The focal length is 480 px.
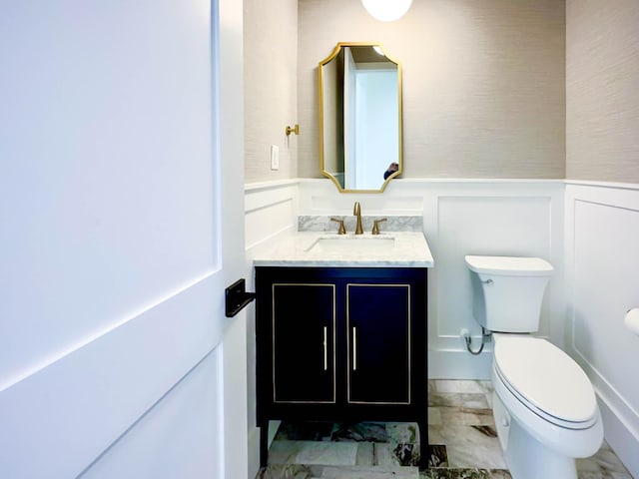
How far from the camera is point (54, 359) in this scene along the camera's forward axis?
467 millimetres

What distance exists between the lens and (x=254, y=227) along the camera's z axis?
185cm

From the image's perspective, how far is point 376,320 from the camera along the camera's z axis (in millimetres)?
1840

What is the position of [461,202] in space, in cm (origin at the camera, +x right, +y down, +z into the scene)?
(79, -21, 268)

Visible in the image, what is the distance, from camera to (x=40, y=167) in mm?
456

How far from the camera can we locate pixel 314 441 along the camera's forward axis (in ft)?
6.93

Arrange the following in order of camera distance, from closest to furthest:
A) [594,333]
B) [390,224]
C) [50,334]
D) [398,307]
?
[50,334], [398,307], [594,333], [390,224]

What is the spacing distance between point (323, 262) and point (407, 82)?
134 centimetres

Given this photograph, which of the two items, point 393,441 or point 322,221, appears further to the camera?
point 322,221

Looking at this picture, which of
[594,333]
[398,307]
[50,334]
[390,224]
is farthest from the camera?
[390,224]

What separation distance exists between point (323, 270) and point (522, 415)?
2.77ft

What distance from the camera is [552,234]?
2.63 metres

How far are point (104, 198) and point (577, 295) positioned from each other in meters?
2.55

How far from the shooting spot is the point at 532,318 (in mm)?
2330

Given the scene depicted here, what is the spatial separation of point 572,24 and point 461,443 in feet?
7.00

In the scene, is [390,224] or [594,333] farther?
[390,224]

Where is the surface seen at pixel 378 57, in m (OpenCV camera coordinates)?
(0.32, -0.99, 2.62)

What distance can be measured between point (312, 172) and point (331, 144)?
0.19 meters

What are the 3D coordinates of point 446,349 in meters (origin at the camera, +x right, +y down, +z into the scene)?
(0.73, 0.63, 2.75)

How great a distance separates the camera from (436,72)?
104 inches

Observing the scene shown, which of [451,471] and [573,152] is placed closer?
[451,471]

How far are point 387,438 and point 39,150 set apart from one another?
6.58ft

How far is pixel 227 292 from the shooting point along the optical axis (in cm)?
92
